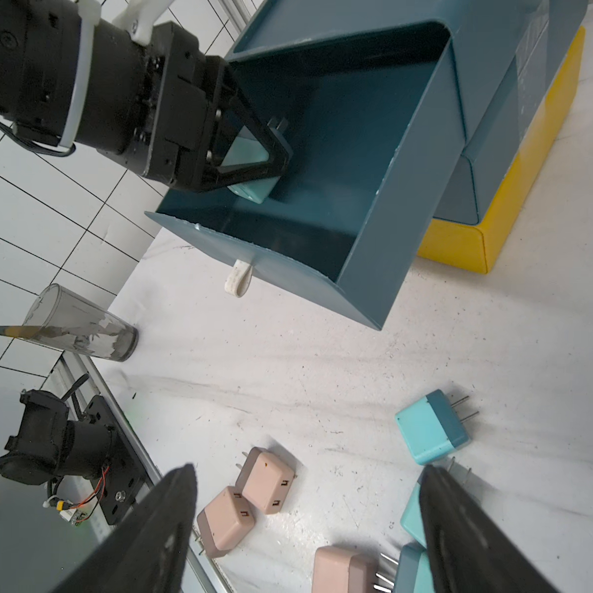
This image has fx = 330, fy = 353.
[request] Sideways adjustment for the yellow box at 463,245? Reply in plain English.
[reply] The sideways correction needed to align the end effector with the yellow box at 463,245 is 13.2 cm to the right.
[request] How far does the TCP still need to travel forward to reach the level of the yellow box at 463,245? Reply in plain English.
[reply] Looking down the gripper's axis, the fingertips are behind the yellow box at 463,245 by 21.4 cm.
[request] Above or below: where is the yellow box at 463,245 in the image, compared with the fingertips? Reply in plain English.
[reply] The yellow box at 463,245 appears above the fingertips in the image.
